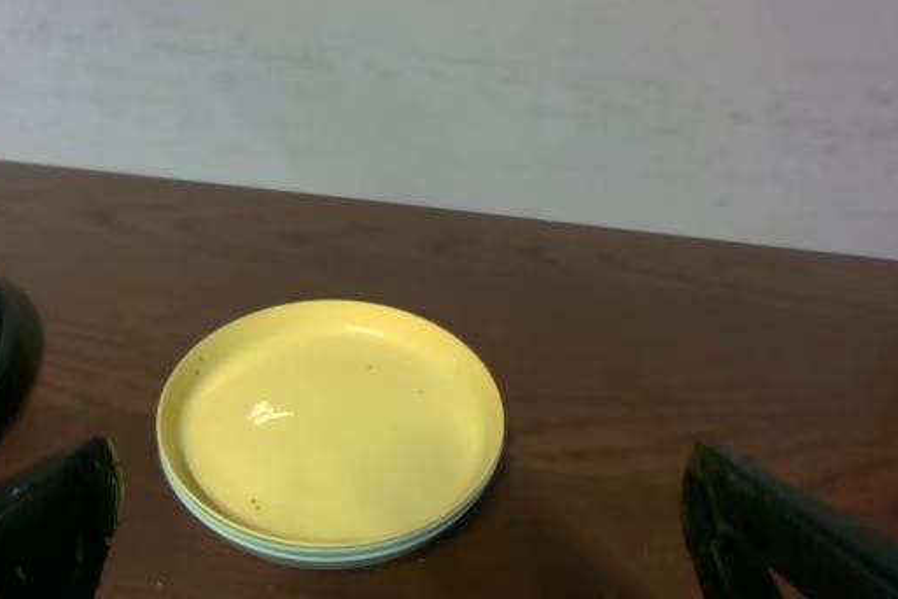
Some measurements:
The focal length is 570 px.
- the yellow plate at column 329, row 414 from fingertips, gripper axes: 1.5in left, 5.3in down, 7.7in forward
